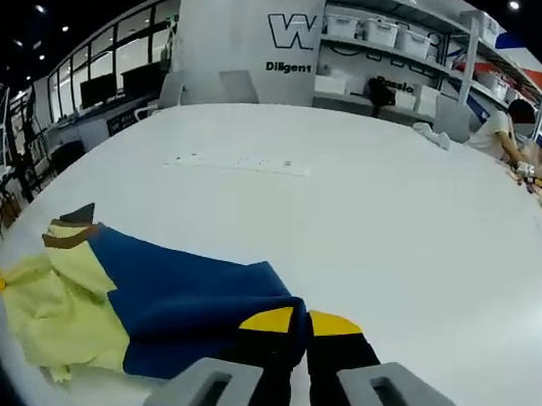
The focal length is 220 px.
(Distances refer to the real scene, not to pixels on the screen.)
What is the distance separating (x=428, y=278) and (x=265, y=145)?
1.320 feet

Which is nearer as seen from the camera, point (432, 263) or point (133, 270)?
point (133, 270)

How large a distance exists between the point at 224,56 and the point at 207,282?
2.608 m

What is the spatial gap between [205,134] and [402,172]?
494 mm

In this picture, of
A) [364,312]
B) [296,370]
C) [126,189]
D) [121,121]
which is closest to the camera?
[296,370]

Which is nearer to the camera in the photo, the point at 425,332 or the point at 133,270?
the point at 425,332

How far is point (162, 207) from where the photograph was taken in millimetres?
287

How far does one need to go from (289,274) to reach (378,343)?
0.107 meters

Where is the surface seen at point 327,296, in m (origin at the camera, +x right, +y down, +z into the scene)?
(0.050, 0.086, 0.180)

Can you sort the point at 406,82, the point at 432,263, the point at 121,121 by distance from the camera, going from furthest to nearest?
the point at 406,82, the point at 121,121, the point at 432,263

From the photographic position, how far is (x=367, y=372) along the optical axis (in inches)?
1.89

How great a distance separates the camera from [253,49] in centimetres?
204.1

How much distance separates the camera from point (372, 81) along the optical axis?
1.732 m

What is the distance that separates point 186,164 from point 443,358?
47.9 cm

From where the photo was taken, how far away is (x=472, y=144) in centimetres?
100.5

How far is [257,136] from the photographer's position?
520mm

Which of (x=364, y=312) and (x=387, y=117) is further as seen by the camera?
(x=387, y=117)

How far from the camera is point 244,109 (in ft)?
2.613

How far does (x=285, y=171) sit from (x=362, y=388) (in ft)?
1.133

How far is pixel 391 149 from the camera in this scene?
500 mm

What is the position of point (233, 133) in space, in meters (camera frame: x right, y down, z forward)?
(-0.103, -0.184, 0.544)

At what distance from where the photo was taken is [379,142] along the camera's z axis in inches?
21.23

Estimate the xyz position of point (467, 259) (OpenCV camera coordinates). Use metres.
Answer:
(0.268, 0.077, 0.195)
